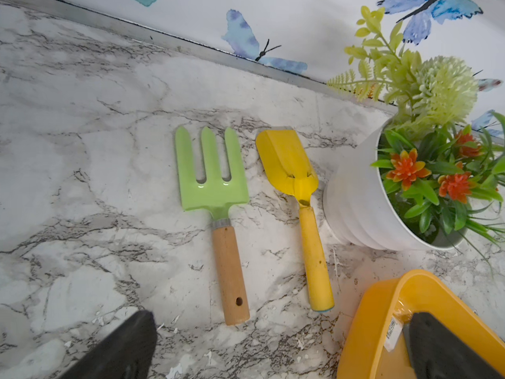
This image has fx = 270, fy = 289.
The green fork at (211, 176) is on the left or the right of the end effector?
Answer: Left
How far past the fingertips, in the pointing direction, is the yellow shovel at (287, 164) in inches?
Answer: ~8.4 inches
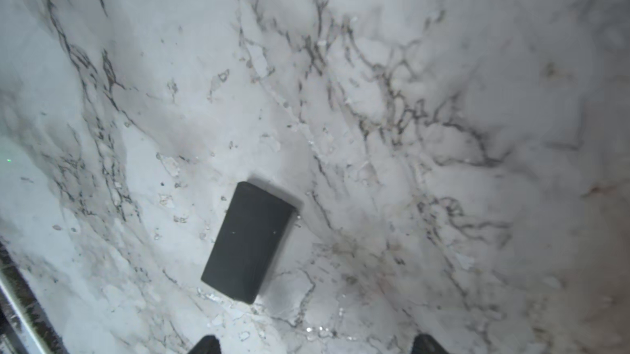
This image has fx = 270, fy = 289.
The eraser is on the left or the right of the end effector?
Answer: Left
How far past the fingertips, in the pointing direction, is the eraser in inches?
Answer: ~1.2 inches
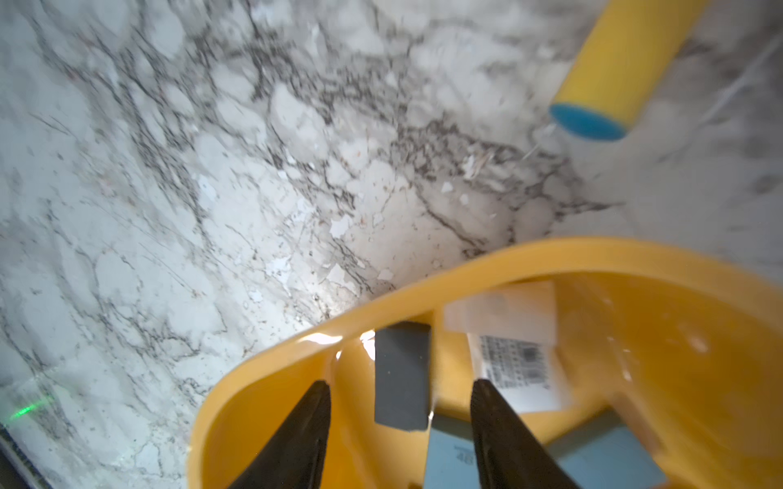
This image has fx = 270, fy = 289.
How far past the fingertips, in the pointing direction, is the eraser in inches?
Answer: ~0.9 inches
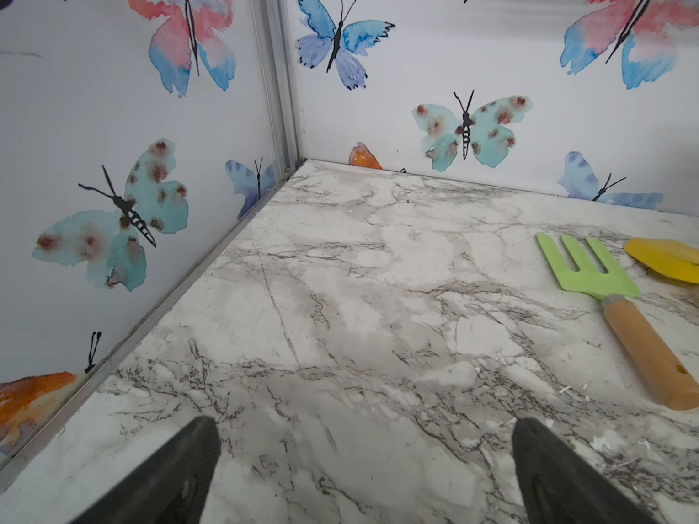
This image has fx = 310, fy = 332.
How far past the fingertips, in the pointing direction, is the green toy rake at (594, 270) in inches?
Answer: ~8.0 inches
